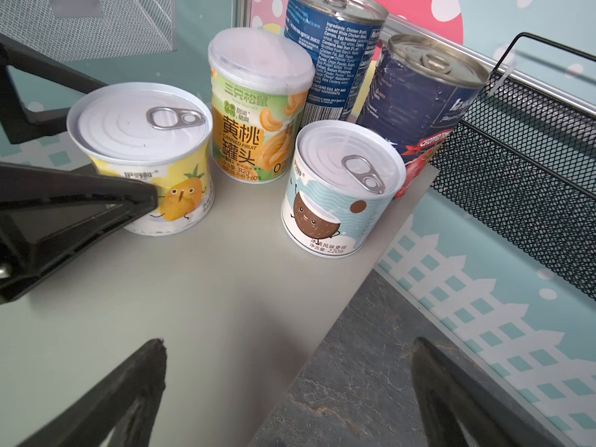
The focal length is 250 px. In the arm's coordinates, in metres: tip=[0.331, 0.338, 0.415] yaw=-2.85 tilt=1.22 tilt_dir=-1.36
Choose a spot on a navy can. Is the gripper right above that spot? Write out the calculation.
Navy can: pixel (428, 82)
Where the gripper would land: (264, 385)
Gap right in the picture ≈ 0.084 m
Gap up in the picture ≈ 0.141 m
Picture right, in the arm's axes = (cos(yaw), sin(yaw)) = (cos(-2.85), sin(-2.85)) = (-0.958, -0.287)
Picture up, in the arm's axes = (-sin(yaw), cos(yaw)) = (0.287, -0.958)
Move = gap right · picture right + gap up · picture up = 0.084 · (-0.958, -0.287) + 0.141 · (0.287, -0.958) = (-0.040, -0.159) m
New position = tip + move = (0.331, 0.338) + (-0.040, -0.159) = (0.291, 0.179) m
Distance to move = √((-0.040)² + (-0.159)²) = 0.164 m
Lined up (within 0.02 m)? 0.164 ≥ 0.02, so no
